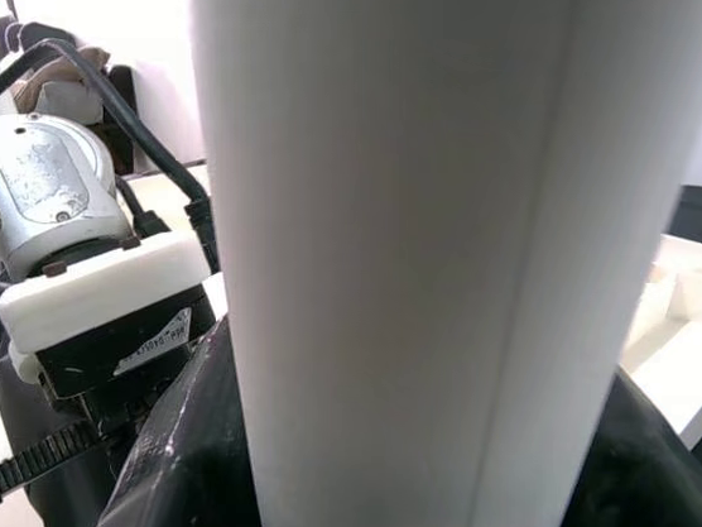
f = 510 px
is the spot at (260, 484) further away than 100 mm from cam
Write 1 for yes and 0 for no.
0
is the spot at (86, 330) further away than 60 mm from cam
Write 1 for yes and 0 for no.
1
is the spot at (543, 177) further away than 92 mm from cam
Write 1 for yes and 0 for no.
0
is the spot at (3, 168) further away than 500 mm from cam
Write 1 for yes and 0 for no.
0
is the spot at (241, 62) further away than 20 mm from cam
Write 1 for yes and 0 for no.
1
